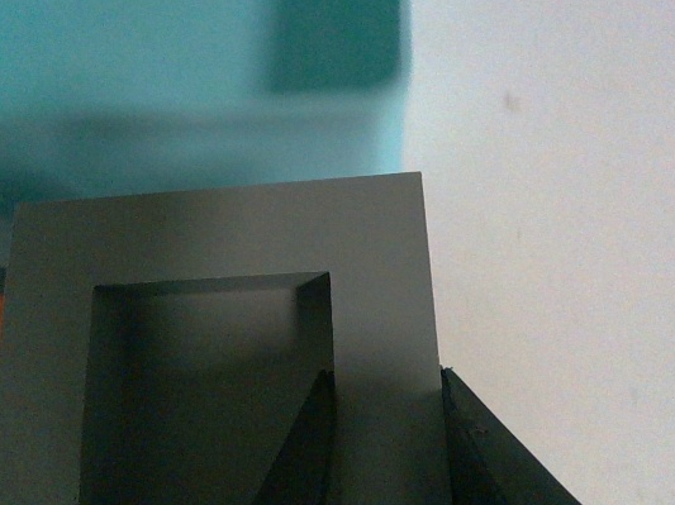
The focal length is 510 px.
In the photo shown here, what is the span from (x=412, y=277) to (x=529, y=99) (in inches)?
8.02

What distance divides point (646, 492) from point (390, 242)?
182 millimetres

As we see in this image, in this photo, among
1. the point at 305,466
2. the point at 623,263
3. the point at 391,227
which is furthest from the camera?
the point at 623,263

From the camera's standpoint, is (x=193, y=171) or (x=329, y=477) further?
(x=193, y=171)

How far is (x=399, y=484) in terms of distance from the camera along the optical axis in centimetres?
8.6

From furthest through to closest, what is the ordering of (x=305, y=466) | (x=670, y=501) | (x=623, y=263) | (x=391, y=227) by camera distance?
(x=623, y=263) → (x=670, y=501) → (x=391, y=227) → (x=305, y=466)

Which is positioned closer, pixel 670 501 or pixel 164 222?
pixel 164 222

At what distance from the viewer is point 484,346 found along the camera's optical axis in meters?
0.228

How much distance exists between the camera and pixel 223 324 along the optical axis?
111mm

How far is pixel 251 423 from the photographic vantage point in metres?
0.105

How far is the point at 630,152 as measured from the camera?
9.70 inches

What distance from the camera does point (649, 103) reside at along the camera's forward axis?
253 millimetres

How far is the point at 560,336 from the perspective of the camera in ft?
0.737

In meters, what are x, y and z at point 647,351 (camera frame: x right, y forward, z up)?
(0.134, 0.218, -0.043)

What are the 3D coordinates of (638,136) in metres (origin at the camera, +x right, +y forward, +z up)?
(0.146, 0.249, 0.057)

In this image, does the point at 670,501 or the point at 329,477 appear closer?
the point at 329,477

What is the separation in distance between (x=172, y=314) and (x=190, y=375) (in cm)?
1.4

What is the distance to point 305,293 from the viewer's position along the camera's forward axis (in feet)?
0.363

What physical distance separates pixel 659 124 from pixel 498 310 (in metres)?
0.123

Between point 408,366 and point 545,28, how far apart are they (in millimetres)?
251

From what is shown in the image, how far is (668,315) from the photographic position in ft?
0.726

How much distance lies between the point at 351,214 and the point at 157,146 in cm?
12.8

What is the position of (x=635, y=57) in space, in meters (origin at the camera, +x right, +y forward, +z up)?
(0.152, 0.262, 0.099)
